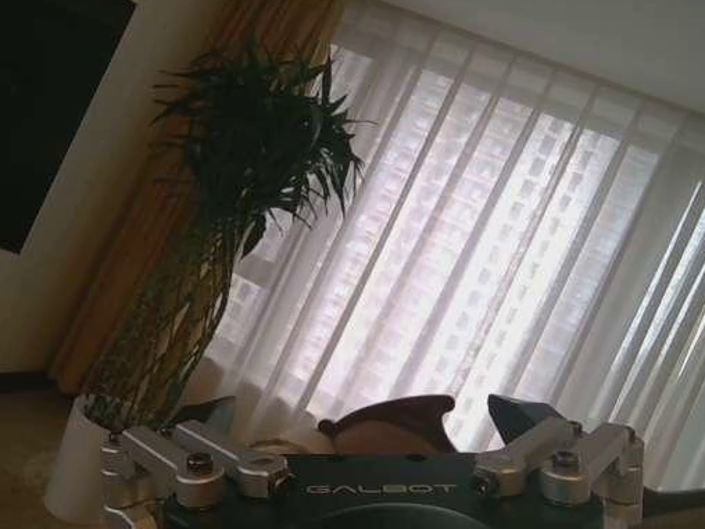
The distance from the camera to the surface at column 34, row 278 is 2.25m.
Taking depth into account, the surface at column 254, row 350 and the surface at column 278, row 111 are 1.24m apart.
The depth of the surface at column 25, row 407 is 2.30m.
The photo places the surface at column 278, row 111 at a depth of 1.70m.
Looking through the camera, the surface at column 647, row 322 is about 2.27m away.
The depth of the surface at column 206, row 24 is 2.54m.
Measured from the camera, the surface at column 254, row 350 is 2.54m away.
